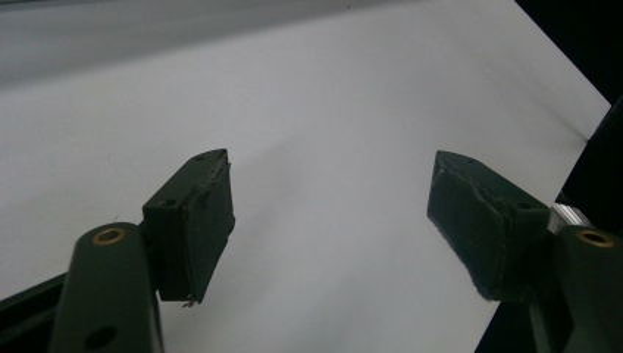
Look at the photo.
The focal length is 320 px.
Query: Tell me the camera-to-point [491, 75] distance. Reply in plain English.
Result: Point [491, 75] appears at a camera distance of 13.2 inches.
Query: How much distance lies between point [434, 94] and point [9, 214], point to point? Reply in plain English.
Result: Measured in 3D, the distance from point [434, 94] to point [9, 214] is 11.0 inches.
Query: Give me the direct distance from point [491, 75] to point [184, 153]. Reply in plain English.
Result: A string stretched from point [491, 75] to point [184, 153] would measure 12.8 inches.
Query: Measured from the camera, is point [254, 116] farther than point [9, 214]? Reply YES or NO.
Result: YES
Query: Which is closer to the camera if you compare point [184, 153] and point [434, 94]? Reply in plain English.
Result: Between point [184, 153] and point [434, 94], the one that comes first in depth is point [184, 153].
